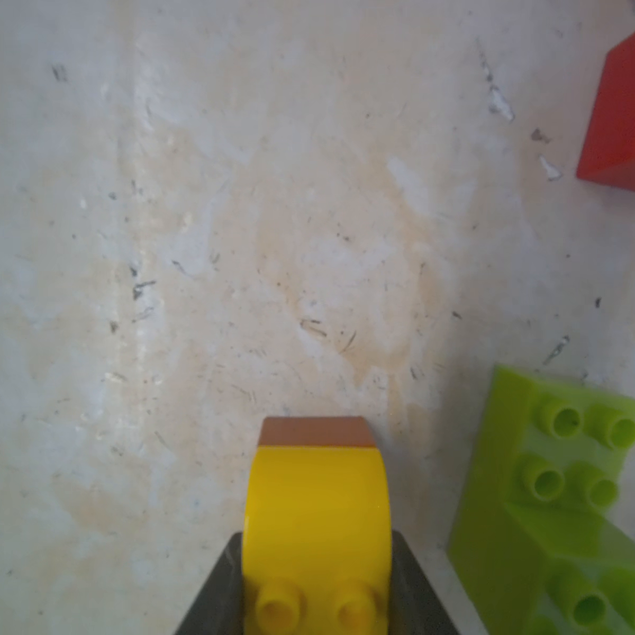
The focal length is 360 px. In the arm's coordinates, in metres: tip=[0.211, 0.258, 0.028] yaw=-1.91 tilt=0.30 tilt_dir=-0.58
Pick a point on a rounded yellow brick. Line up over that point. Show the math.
Rounded yellow brick: pixel (316, 493)
Going straight down, the gripper lands at: (321, 540)
Gap right in the picture ≈ -0.003 m
Gap up in the picture ≈ 0.022 m
Picture right, in the arm's axes = (cos(yaw), sin(yaw)) = (cos(-1.91), sin(-1.91)) = (-0.333, -0.943)
Picture up, in the arm's axes = (-sin(yaw), cos(yaw)) = (0.943, -0.333)
Move = gap right × picture right + gap up × picture up = -0.003 × (-0.333, -0.943) + 0.022 × (0.943, -0.333) = (0.022, -0.004) m
Target = tip + move = (0.211, 0.258) + (0.022, -0.004) = (0.233, 0.254) m
Distance to move = √(0.022² + (-0.004)²) = 0.022 m
Lined up already (within 0.02 m)? 0.022 ≥ 0.02, so no
